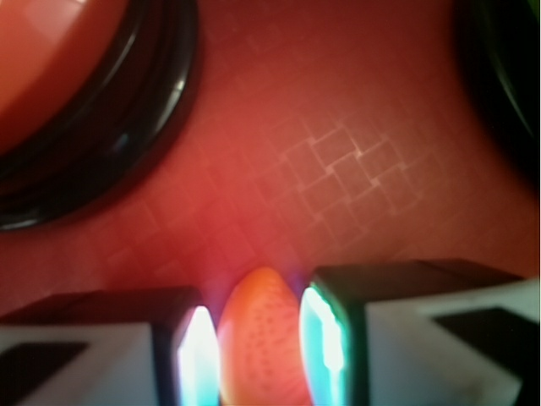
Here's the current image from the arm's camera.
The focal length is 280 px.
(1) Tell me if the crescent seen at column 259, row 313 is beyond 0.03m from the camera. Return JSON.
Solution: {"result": true}
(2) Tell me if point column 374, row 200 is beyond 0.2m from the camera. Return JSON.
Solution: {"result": false}
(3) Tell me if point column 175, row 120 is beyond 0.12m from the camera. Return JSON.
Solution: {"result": false}
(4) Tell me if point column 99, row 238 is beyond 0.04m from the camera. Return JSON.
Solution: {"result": true}
